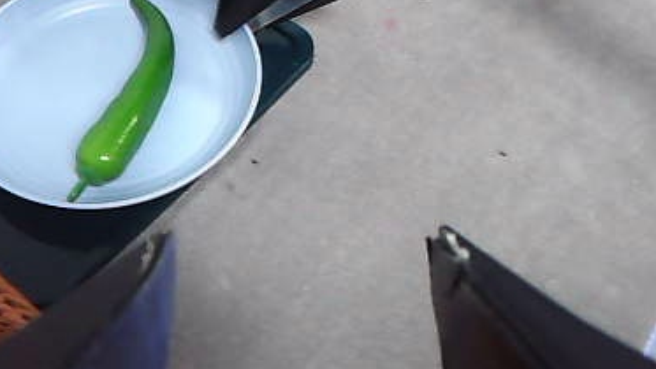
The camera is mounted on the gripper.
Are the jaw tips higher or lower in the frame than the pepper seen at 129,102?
lower
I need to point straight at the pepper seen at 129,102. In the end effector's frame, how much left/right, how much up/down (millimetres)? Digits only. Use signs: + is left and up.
+115, -117
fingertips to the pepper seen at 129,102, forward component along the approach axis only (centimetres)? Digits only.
37.3
